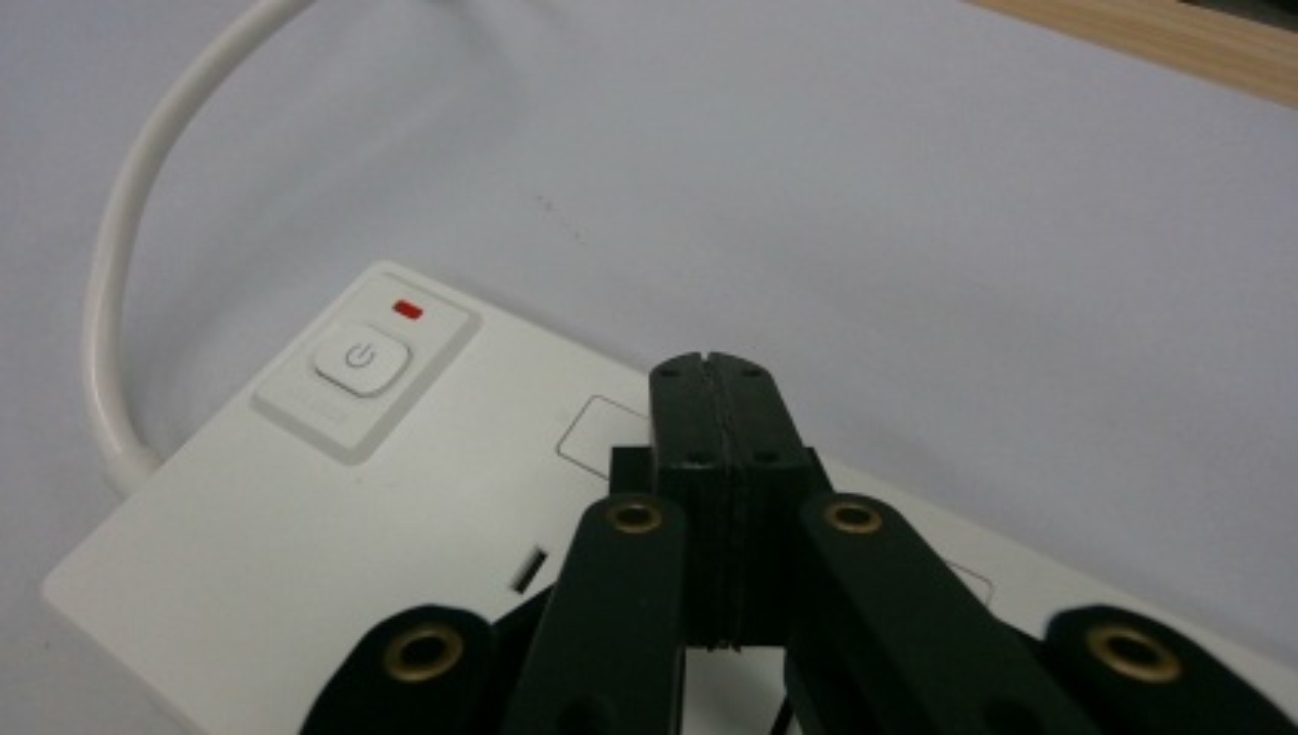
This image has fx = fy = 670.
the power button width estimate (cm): 1.3
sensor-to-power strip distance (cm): 11.5
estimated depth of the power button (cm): 12.8
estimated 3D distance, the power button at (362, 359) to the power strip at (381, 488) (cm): 2.7
